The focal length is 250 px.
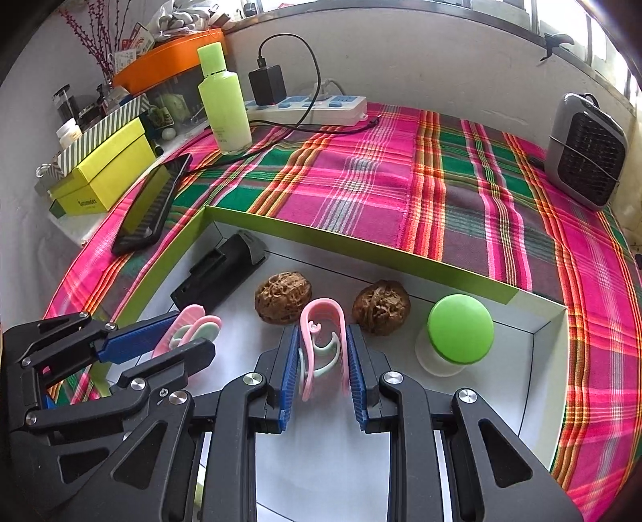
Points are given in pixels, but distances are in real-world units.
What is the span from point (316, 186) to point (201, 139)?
0.973 feet

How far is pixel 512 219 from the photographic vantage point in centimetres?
16.1

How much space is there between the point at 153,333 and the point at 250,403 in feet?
0.273

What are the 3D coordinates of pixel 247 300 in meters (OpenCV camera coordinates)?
(-0.045, 0.019, 0.152)

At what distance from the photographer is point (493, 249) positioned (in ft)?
0.493

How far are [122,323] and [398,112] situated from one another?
421 mm

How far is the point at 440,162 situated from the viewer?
0.732 feet

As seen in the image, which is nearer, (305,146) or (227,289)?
(227,289)

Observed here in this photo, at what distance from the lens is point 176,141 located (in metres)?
0.391

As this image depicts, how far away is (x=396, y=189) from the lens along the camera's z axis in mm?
196

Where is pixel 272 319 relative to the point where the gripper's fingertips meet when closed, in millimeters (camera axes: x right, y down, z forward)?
(-25, -11, -4)

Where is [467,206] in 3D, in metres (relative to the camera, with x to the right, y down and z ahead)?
(0.125, -0.054, 0.177)

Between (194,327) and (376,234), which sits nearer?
(194,327)

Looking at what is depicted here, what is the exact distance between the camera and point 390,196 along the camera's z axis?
0.634 ft

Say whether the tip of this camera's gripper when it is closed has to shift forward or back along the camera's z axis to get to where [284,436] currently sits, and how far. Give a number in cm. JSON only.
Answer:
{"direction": "back", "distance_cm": 2.7}

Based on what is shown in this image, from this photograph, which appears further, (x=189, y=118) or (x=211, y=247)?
(x=189, y=118)

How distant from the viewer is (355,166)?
222 millimetres

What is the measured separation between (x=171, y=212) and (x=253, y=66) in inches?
17.69

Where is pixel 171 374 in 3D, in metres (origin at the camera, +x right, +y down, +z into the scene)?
(-0.068, 0.048, 0.091)

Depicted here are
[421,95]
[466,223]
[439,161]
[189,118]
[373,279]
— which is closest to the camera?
[373,279]

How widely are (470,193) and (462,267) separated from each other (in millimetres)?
88

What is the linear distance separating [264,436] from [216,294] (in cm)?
8.9

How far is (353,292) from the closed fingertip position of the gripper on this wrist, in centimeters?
3.4

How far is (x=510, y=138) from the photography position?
262 millimetres

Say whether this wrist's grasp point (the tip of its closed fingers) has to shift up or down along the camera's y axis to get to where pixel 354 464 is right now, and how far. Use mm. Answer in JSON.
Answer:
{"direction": "down", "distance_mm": 56}

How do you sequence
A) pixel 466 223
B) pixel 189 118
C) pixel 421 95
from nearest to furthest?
pixel 466 223
pixel 421 95
pixel 189 118

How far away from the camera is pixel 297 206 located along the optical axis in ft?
0.649
